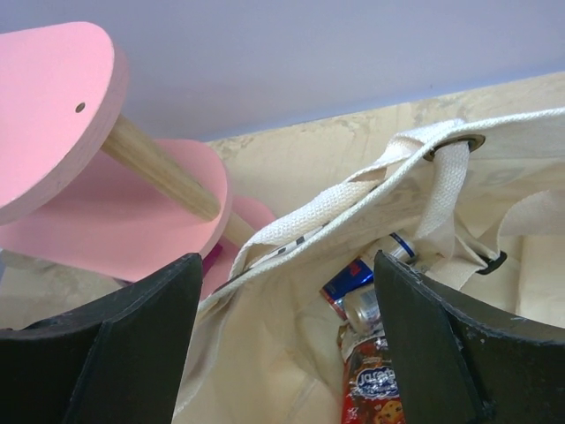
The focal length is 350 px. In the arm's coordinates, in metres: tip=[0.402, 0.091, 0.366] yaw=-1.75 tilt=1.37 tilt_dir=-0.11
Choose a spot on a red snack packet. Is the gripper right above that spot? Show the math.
Red snack packet: pixel (372, 402)
Going straight down, the gripper lands at: (286, 259)
Gap right in the image ≈ -0.001 m
Gap up in the image ≈ -0.057 m
Image right, in the arm's axes = (cos(yaw), sin(yaw)) = (cos(-1.75), sin(-1.75)) = (-0.178, -0.984)
Image up, in the arm's axes = (-sin(yaw), cos(yaw)) = (0.984, -0.178)
Move = gap right × image right + gap up × image up = -0.001 × (-0.178, -0.984) + (-0.057) × (0.984, -0.178) = (-0.056, 0.011) m
New position = tip + move = (0.402, 0.091) + (-0.056, 0.011) = (0.346, 0.102) m
Length of the move = √((-0.056)² + 0.011²) = 0.057 m
Lined up (within 0.02 m)? 0.057 ≥ 0.02, so no
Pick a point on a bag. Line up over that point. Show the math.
Bag: pixel (473, 190)
Going straight down, the gripper lands at: (286, 259)
Gap right in the image ≈ 0.094 m
Gap up in the image ≈ 0.055 m
Image right, in the arm's axes = (cos(yaw), sin(yaw)) = (cos(-1.75), sin(-1.75)) = (-0.178, -0.984)
Image up, in the arm's axes = (-sin(yaw), cos(yaw)) = (0.984, -0.178)
Move = gap right × image right + gap up × image up = 0.094 × (-0.178, -0.984) + 0.055 × (0.984, -0.178) = (0.037, -0.102) m
New position = tip + move = (0.402, 0.091) + (0.037, -0.102) = (0.439, -0.011) m
Length of the move = √(0.037² + (-0.102)²) = 0.109 m
Lined up before the move (within 0.02 m)? 0.109 ≥ 0.02, so no
